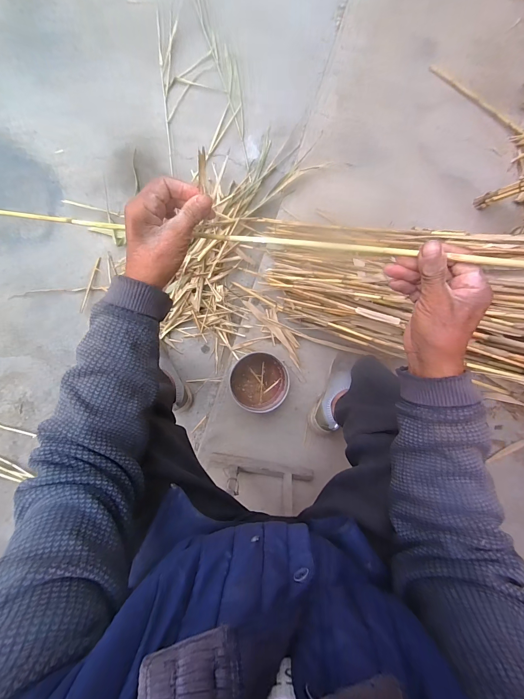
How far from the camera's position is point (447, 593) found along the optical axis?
10.96 inches

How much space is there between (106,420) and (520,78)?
4.845 feet

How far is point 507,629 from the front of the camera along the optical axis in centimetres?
24.5

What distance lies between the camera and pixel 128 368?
1.079ft

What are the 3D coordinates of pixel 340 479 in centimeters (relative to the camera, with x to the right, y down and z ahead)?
(12.9, 21.3, 48.6)

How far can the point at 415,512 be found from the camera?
33.0 cm

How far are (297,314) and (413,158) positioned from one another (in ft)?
1.942

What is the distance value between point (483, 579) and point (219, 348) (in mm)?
735

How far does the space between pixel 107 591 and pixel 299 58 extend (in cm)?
128.1

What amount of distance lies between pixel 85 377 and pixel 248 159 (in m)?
0.846

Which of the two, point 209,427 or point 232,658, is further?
point 209,427

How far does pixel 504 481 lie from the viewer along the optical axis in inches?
38.44

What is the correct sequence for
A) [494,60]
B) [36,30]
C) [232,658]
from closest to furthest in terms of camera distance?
1. [232,658]
2. [36,30]
3. [494,60]

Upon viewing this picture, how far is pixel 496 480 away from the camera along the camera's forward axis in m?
0.982

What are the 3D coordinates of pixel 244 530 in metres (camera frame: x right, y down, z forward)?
(-0.018, 0.190, 0.311)

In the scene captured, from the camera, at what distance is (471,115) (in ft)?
2.979

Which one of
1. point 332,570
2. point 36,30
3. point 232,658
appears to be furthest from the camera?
point 36,30

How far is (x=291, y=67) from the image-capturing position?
890 millimetres

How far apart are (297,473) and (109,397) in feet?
2.182

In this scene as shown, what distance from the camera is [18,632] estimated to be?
18.9 centimetres

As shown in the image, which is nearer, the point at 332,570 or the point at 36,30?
the point at 332,570

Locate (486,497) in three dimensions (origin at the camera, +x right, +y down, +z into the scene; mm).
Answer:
(235, 155, 309)

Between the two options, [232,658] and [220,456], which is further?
[220,456]
